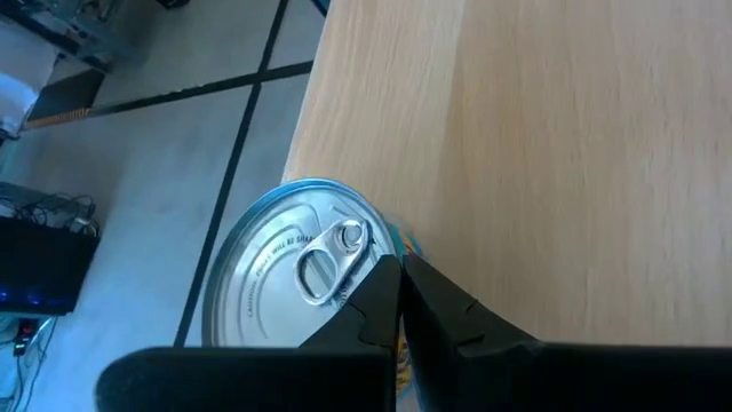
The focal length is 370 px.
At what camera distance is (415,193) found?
0.148 m

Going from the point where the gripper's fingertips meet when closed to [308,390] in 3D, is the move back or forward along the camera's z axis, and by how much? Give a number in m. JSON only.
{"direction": "back", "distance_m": 0.074}

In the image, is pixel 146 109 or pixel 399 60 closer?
pixel 399 60

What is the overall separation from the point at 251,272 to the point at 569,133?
4.86 inches

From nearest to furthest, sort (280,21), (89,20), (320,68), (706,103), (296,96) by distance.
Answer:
(706,103) < (320,68) < (296,96) < (280,21) < (89,20)

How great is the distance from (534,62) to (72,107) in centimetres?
403.6

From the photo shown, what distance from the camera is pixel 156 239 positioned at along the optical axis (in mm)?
1872

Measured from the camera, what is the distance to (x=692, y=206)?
0.102 m

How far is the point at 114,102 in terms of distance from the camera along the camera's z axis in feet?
9.014

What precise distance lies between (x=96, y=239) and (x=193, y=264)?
3.226ft

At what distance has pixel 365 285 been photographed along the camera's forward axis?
82 mm

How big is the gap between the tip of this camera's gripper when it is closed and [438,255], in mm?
30

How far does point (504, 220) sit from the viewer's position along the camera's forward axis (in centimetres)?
12.7

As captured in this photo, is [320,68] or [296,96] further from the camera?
[296,96]

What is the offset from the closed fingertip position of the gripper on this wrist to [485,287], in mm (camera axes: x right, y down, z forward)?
(29, 7, 14)

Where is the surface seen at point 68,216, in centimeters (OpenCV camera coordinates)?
(-182.3, 4.6, 222.2)

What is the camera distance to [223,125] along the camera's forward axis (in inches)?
74.77

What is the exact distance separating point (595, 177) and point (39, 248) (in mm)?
2635

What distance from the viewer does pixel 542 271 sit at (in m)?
0.116

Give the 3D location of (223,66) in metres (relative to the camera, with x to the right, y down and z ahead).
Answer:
(-0.821, -0.806, 2.087)

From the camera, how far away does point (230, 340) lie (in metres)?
0.135

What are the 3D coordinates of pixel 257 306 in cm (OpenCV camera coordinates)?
(-4.0, 3.5, 13.3)

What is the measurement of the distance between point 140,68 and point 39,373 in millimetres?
2071

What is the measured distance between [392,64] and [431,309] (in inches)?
5.36

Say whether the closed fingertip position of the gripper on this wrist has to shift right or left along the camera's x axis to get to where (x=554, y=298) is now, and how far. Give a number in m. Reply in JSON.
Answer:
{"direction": "right", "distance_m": 0.046}

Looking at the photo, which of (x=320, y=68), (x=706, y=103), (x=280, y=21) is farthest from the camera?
(x=280, y=21)

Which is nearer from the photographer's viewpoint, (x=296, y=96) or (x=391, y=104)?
(x=391, y=104)
